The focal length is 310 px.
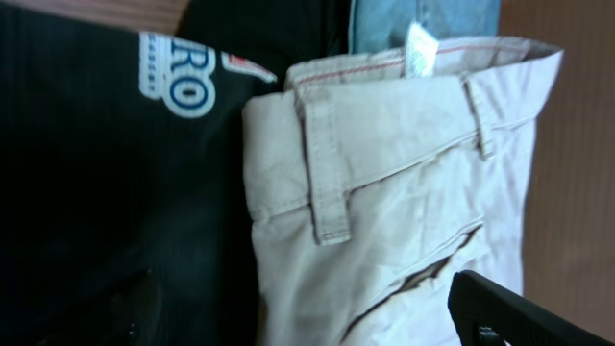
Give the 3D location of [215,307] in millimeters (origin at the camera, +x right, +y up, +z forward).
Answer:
(-38, -58, 133)

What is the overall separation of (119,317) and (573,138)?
0.38 meters

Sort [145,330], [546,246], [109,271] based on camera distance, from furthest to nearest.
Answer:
[546,246], [109,271], [145,330]

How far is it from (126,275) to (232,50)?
0.10 metres

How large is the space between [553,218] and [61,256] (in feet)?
1.32

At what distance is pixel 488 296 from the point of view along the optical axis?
7.6cm

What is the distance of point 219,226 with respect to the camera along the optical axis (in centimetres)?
12.9

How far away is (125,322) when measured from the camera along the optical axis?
0.08 m

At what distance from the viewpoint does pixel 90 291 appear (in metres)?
0.11

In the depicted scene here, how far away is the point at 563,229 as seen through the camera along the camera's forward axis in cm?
31.5

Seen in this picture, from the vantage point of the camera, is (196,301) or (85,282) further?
(196,301)

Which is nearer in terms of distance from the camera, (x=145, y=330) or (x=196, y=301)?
(x=145, y=330)

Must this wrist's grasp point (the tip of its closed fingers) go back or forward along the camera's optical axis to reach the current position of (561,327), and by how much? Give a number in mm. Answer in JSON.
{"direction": "back", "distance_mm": 35}

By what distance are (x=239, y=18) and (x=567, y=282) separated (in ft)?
1.31

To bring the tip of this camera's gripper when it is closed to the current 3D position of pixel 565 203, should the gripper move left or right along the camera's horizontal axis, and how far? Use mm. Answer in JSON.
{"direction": "right", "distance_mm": 262}

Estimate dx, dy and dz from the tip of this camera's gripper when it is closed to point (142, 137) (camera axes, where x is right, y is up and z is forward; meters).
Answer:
(-0.057, 0.047, 0.014)

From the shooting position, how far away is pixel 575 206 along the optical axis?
305 millimetres

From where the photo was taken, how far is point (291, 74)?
135 millimetres

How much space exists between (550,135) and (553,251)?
0.404 feet

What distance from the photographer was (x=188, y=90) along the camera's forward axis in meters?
0.11

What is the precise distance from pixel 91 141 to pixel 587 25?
36.7cm

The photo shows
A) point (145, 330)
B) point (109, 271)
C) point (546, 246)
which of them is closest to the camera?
point (145, 330)

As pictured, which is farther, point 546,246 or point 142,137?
point 546,246

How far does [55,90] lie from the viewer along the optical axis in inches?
3.75

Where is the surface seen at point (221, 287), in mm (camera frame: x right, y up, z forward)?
(-36, -50, 134)

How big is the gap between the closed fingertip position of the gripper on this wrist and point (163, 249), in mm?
58

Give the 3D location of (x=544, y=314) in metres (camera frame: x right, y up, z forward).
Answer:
(0.050, -0.030, 0.065)
